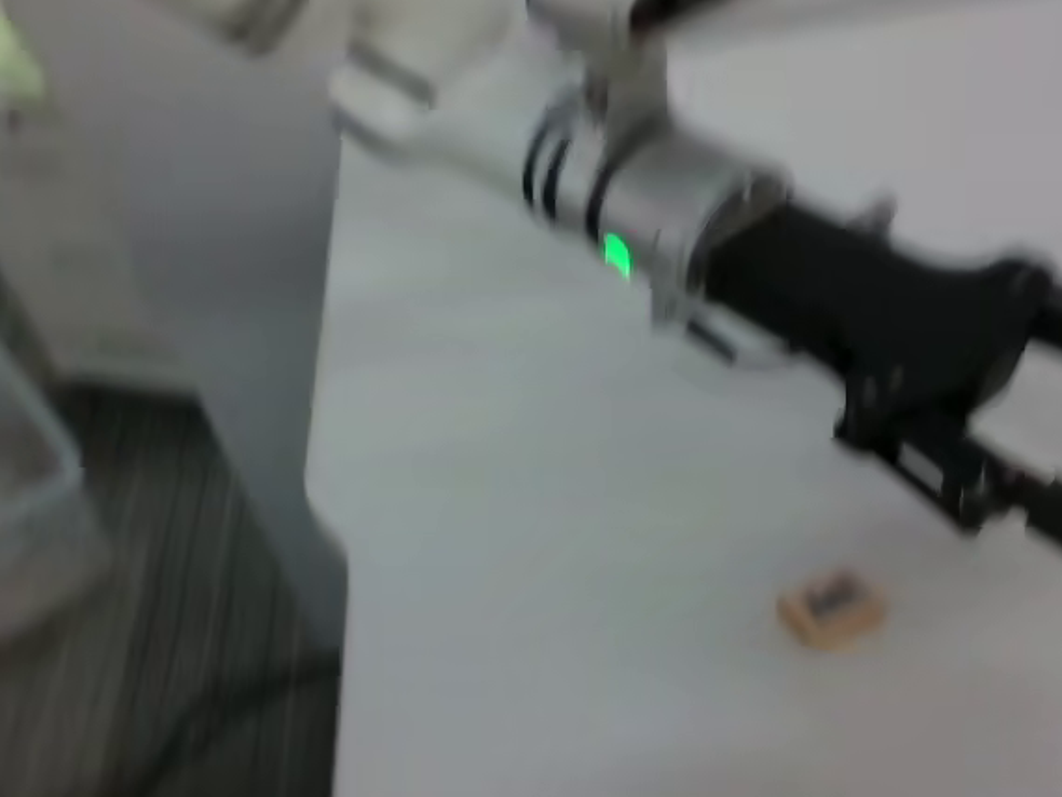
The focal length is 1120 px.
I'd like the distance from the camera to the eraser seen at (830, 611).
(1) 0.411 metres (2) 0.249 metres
1
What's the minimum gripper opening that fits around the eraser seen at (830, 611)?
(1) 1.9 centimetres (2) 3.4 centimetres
2
